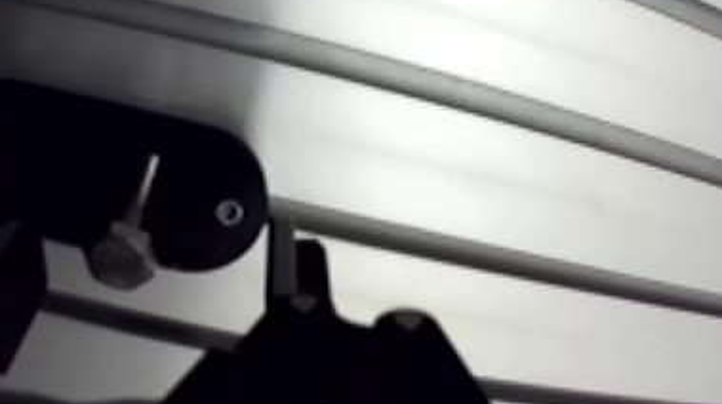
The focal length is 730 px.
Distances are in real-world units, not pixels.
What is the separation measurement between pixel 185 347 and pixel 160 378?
15mm

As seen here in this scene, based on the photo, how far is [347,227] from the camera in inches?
9.36

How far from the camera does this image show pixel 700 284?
25.9 centimetres

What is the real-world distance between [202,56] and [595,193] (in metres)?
0.136

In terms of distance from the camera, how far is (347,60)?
21.9 cm

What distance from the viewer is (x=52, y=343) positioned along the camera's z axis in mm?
230

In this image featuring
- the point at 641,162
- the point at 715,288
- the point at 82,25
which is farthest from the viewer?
the point at 715,288

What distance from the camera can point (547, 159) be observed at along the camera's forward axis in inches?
9.14

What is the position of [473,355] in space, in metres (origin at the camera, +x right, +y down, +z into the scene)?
(0.040, 0.054, 0.254)

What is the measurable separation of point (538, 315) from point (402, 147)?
81 mm

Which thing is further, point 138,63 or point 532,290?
point 532,290

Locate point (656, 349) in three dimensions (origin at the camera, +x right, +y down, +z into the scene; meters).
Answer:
(0.117, 0.058, 0.267)

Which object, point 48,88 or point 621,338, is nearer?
point 48,88

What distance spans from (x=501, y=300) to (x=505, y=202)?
0.117 feet

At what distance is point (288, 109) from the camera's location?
215mm

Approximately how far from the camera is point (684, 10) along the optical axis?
9.00 inches

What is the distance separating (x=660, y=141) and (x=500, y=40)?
2.93 inches

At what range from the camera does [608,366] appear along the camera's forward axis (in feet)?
0.871

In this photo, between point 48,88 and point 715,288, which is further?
point 715,288

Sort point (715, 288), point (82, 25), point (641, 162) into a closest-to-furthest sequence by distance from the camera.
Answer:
point (82, 25) < point (641, 162) < point (715, 288)

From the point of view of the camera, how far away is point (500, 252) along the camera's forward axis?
0.249 meters

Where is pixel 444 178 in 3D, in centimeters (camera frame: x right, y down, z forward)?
(2.6, -0.7, 22.9)

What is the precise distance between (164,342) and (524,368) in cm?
12.9
